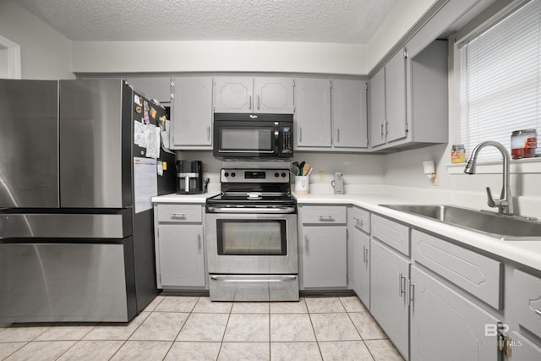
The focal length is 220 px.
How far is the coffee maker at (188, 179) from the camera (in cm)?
229.5
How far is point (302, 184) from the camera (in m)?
2.467
